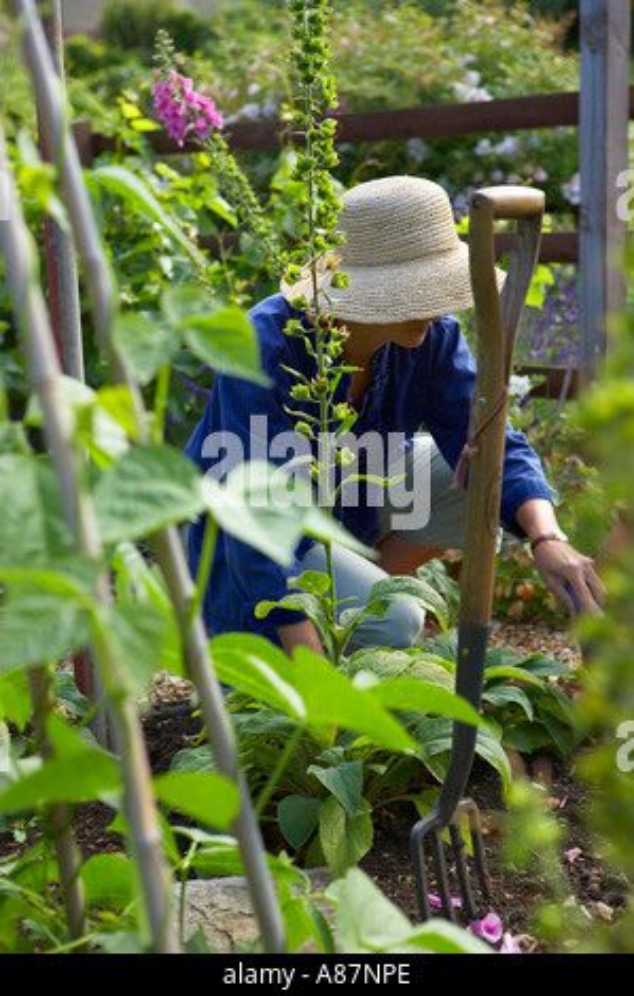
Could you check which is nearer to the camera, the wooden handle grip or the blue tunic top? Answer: I'd say the wooden handle grip.
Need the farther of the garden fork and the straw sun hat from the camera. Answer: The straw sun hat is the more distant one.
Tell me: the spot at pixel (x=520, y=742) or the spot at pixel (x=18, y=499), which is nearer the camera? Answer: Going with the spot at pixel (x=18, y=499).
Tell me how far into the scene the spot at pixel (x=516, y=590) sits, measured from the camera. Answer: About 3.9 m.
